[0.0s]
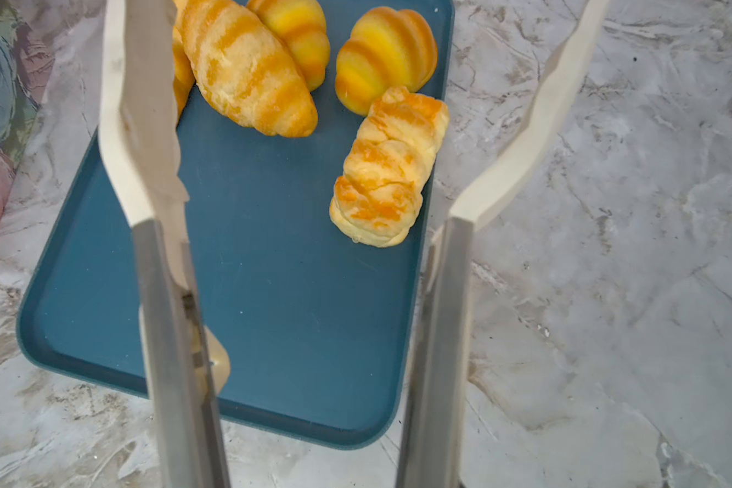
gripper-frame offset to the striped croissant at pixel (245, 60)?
43 millimetres left, 90 millimetres up and 221 millimetres forward
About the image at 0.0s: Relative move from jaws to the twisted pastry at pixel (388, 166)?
52 millimetres right, 32 millimetres up and 181 millimetres forward
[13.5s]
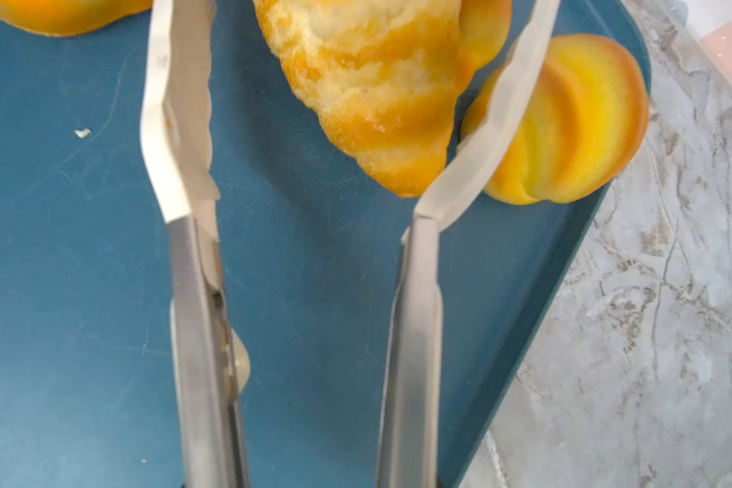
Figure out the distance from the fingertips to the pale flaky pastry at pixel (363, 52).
about 111 millimetres
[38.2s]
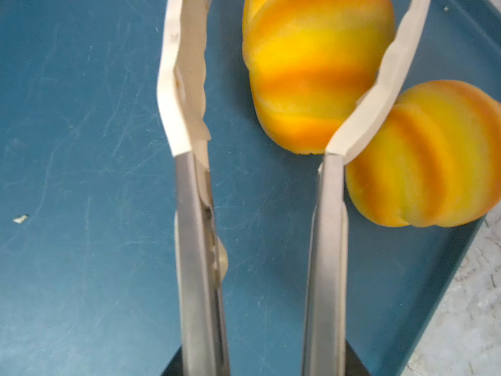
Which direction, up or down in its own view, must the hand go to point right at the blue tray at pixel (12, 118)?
up
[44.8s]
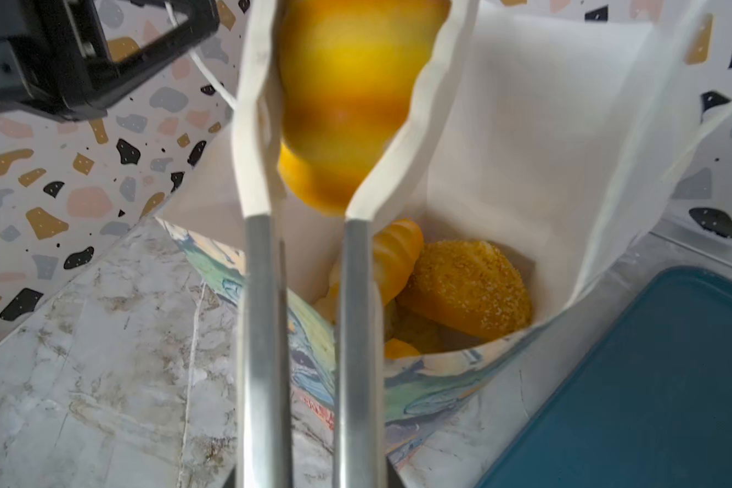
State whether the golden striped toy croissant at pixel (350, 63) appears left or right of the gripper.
right
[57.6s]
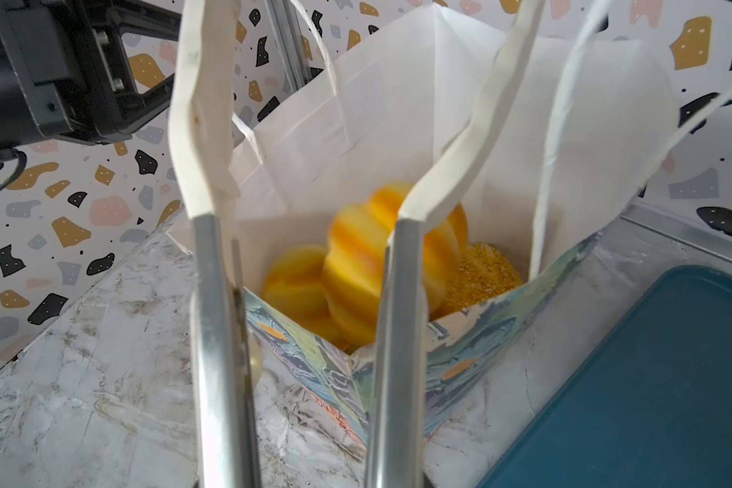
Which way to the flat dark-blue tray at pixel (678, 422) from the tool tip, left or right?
right
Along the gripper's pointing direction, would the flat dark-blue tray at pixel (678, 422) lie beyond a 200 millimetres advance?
no
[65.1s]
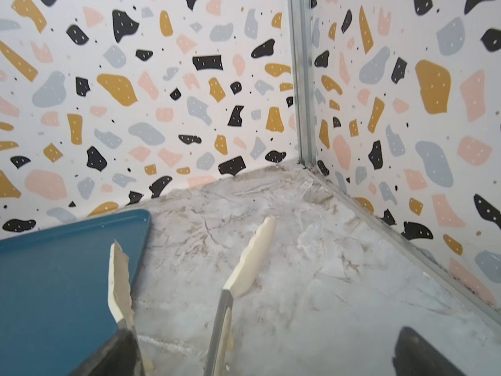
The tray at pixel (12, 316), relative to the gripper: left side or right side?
left
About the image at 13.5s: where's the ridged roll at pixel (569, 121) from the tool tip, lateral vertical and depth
105 millimetres right, 69 millimetres up and 93 millimetres forward
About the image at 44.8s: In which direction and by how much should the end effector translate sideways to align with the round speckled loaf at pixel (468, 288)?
116 millimetres right
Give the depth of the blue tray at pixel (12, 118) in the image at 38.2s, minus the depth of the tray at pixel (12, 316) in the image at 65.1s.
-167 millimetres
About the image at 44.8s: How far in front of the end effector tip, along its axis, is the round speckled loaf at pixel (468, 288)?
about 171 millimetres
